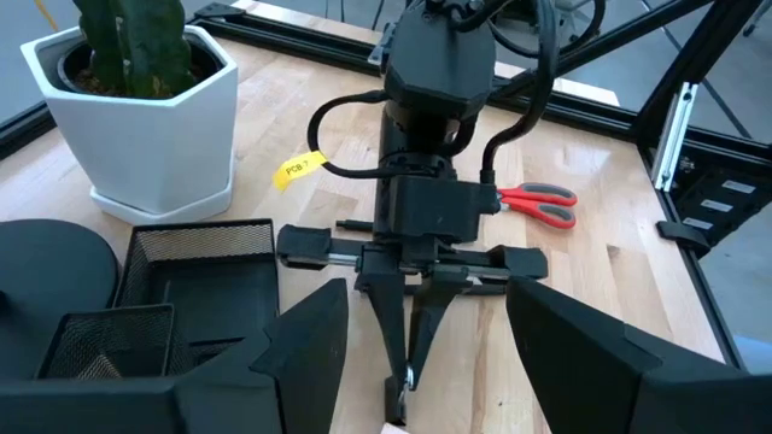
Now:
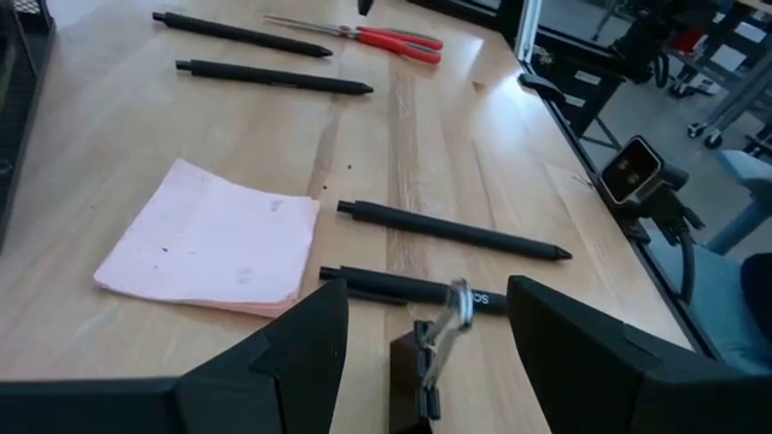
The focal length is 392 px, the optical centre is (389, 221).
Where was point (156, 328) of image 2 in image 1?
out of view
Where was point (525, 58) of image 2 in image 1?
[663, 186]
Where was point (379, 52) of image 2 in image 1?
[516, 216]
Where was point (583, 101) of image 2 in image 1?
[729, 207]
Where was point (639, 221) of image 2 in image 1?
out of view
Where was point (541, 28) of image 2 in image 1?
[686, 138]
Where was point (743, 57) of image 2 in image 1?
out of view
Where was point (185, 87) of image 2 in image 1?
[367, 314]
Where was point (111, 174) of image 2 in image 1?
out of view
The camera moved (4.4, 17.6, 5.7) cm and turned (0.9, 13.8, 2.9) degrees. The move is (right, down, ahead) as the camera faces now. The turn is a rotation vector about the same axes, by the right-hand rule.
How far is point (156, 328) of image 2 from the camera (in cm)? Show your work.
Match in image 1: out of view, so can't triangulate
Depth by eye ~ 14.3 cm
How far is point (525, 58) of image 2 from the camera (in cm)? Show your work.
Match in image 1: (663, 186)
Lens distortion: small
With the camera's turn undone = (663, 186) rotated by (-0.9, -13.8, -2.9) degrees = (539, 186)
Parallax in y = 186 - 58 = 128 px
Pixels from centre = 186 - 221 = -35 px
Depth = (focal length * move down - pixels from centre * move ahead) / parallax = (392 * 17.6 - (-35) * 5.7) / 128 = (6899.2 - (-199.5)) / 128 = 7098.7 / 128 = 55.5 cm
